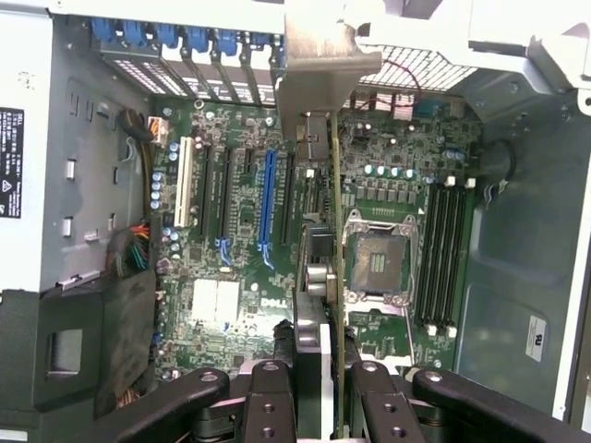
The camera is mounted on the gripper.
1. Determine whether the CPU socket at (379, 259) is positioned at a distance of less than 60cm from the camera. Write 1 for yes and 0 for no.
1
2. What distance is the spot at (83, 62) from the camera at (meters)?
0.240m.
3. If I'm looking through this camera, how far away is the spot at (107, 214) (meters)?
0.293m.
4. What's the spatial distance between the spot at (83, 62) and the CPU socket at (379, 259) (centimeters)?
29.4cm.
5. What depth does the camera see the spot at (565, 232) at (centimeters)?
23.1cm.
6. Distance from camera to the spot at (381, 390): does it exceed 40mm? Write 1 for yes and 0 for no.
1
